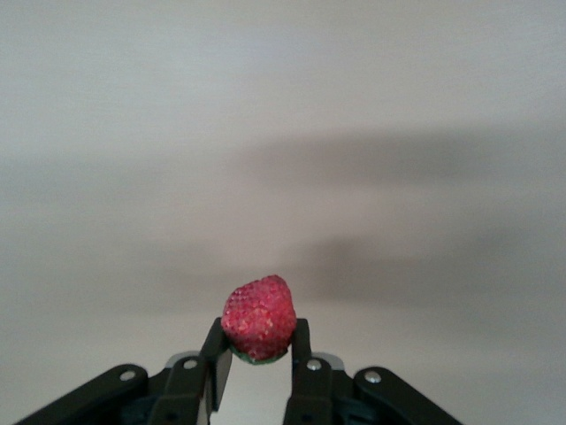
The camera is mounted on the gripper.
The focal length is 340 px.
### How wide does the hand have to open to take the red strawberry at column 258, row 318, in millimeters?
Approx. 30 mm.

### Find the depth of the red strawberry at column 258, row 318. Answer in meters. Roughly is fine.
Approx. 0.14 m.

